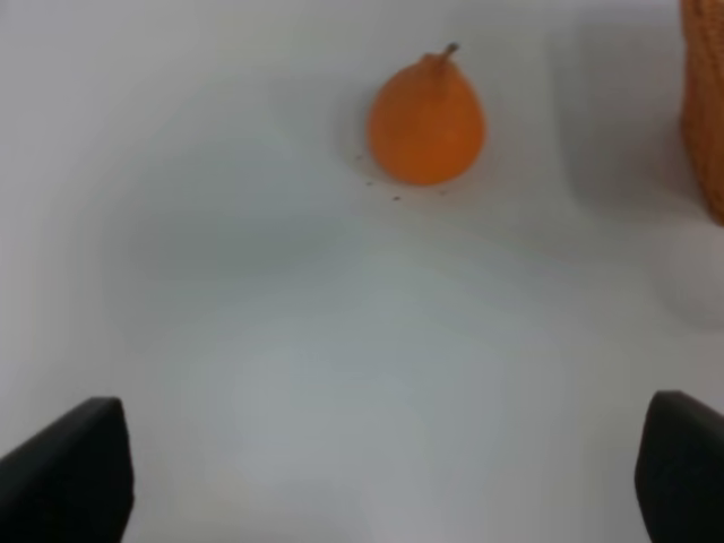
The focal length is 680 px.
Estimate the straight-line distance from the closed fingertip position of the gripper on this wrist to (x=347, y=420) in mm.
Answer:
247

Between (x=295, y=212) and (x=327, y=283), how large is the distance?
62mm

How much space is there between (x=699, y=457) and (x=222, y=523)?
0.286 m

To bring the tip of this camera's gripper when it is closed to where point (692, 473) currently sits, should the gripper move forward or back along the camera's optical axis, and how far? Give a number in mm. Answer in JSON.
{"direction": "back", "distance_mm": 28}

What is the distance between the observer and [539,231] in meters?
0.438

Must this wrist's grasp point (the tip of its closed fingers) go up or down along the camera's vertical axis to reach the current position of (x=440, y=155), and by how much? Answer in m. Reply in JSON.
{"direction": "up", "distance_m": 0.104}

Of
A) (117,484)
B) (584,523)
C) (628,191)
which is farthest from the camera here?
(628,191)

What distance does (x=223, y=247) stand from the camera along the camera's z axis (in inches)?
17.04

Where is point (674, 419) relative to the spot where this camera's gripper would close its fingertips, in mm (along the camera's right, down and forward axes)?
(44, -8, -18)

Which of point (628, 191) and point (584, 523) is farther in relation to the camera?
point (628, 191)

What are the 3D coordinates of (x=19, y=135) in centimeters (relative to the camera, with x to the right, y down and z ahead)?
(-24.9, -10.0, 49.5)

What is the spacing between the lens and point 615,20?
57.0 cm

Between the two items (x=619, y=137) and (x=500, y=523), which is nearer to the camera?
(x=500, y=523)

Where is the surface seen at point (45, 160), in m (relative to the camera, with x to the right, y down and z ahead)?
(-0.223, -0.080, 0.480)

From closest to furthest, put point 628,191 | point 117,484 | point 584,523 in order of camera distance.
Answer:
point 117,484
point 584,523
point 628,191

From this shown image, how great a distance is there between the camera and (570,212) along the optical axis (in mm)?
447

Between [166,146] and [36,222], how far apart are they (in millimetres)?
100

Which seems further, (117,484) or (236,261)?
(236,261)

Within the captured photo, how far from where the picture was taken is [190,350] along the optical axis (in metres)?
0.390

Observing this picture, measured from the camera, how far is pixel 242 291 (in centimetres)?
41.3

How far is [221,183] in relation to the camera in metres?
0.466

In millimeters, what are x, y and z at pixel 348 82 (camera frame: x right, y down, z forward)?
(-15, -149, 529)

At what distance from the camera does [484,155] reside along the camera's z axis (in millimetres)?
482

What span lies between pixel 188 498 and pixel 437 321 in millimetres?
164

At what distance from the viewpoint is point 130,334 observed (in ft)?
1.308

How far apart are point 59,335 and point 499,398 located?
0.253 meters

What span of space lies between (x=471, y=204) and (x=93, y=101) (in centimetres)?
29.2
